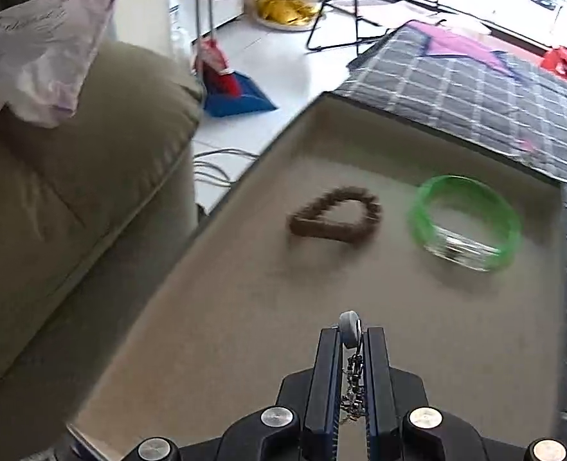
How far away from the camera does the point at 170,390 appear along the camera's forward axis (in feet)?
0.592

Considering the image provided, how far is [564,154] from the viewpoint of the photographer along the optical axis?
0.338 m

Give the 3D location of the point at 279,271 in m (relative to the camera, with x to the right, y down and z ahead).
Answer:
(-0.002, 0.024, 0.231)

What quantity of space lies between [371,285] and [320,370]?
5.41 inches

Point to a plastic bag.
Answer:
[21,62]

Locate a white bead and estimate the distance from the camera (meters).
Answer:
(349,329), 0.119 meters

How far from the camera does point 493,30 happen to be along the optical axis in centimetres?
167.9

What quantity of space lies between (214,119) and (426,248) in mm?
1131

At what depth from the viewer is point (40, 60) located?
1.198 feet

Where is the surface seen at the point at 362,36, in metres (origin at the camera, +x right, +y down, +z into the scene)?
(0.279, -0.753, 1.385)

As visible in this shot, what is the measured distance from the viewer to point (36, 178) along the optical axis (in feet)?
1.284

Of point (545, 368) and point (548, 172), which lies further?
point (548, 172)

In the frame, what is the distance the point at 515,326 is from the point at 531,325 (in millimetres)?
13

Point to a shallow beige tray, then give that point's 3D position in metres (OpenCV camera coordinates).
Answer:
(246, 300), at (-0.021, 0.038, 0.217)

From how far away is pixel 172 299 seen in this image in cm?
20.0

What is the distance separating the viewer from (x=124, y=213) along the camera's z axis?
441 mm

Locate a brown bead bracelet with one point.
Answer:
(334,220)

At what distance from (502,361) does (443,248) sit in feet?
0.276

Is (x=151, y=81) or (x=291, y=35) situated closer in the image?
(x=151, y=81)

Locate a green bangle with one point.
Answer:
(464,223)

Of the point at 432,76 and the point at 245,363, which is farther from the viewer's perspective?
the point at 432,76

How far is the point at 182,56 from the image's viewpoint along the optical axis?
4.052ft
